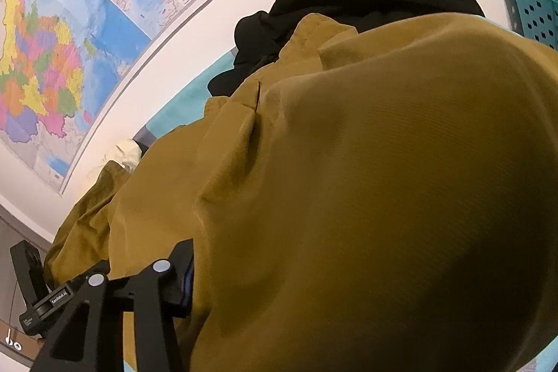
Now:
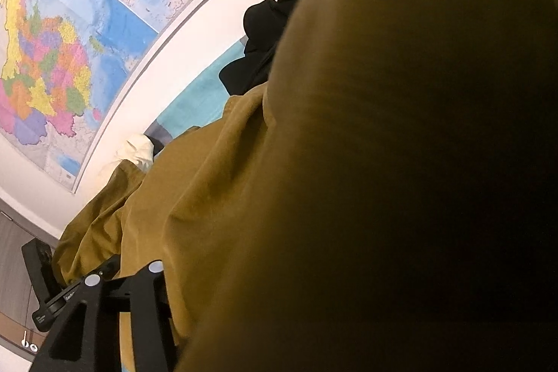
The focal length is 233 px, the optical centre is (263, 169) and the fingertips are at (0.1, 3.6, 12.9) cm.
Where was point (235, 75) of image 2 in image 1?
[223, 86]
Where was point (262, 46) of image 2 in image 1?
[250, 59]
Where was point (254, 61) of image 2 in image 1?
[242, 73]
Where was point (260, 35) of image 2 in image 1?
[250, 48]
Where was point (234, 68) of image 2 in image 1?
[222, 79]
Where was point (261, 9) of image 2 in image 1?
[252, 22]
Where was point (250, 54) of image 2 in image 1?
[239, 66]
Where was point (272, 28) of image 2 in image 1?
[261, 41]
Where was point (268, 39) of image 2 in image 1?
[257, 52]
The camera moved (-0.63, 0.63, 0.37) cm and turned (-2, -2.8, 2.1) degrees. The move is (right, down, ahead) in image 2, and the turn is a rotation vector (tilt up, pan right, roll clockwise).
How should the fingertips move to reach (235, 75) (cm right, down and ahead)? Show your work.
Match in image 1: (223, 86)
Lens distortion: small
Without the rotation = (223, 86) rotated by (2, 2.8, -2.1) degrees = (231, 79)
Shift in x = 231 - 235 = -4 px, too small to triangulate
Depth ≈ 29.0 cm
Right of the camera ≈ -3.7 cm
Down from the camera ≈ -12.5 cm
Offset = (right, down, depth) - fingertips = (-3.7, -12.5, 29.0) - (0.1, 3.6, 12.9) = (-3.8, -16.1, 16.1) cm
Is that point where the fingertips would close? no
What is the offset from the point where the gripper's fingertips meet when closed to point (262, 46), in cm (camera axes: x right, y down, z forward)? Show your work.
Match in image 1: (250, 59)
Lens distortion: too large to triangulate
Depth ≈ 25.2 cm
Right of the camera ≈ -0.1 cm
Down from the camera ≈ -14.8 cm
Offset = (right, down, depth) - fingertips = (-0.1, -14.8, 25.2) - (0.1, 3.6, 12.9) = (-0.2, -18.4, 12.3) cm
Is that point where the fingertips would close? no
